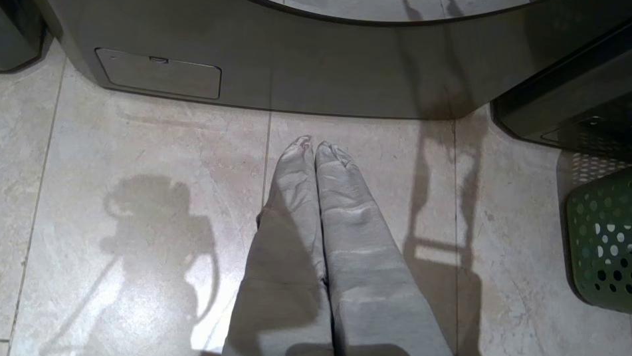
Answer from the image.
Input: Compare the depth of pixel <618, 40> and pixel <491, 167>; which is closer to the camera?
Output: pixel <618, 40>
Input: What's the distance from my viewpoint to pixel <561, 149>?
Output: 84.9 centimeters
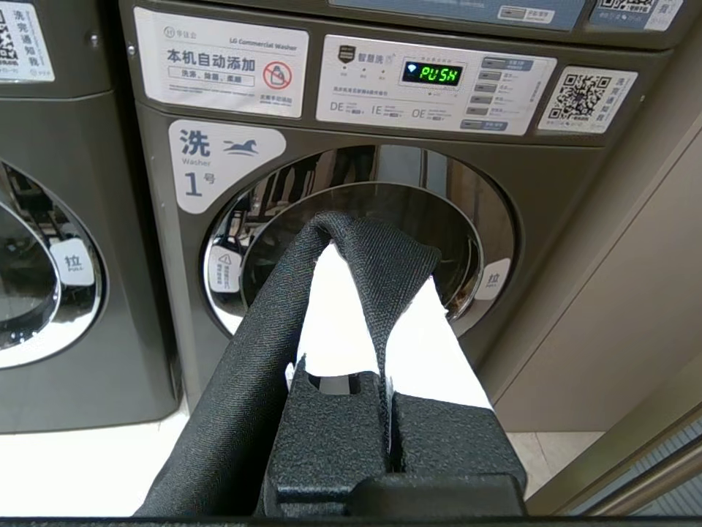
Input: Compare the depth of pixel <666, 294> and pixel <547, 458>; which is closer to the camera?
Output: pixel <666, 294>
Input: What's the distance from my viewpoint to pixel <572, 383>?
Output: 115.0 centimeters
